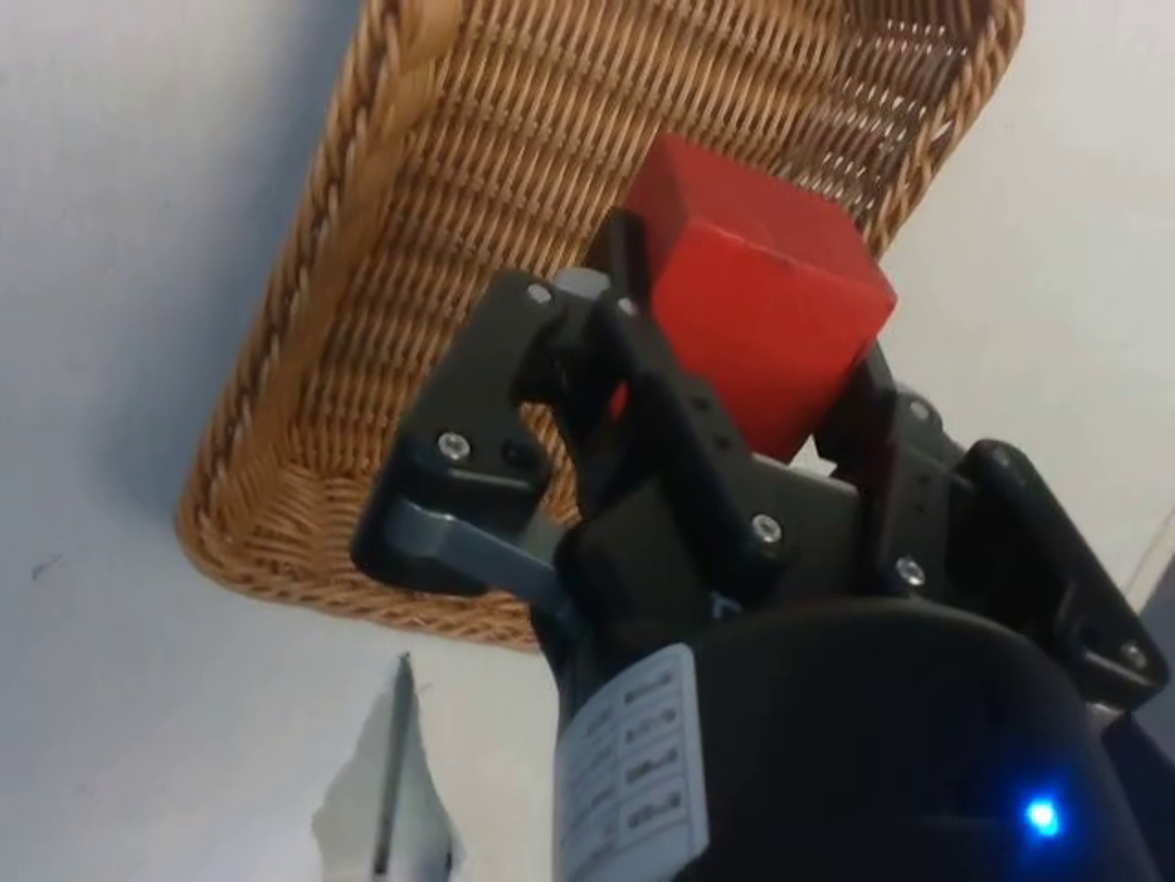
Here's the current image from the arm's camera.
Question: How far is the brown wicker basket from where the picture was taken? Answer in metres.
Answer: 0.379

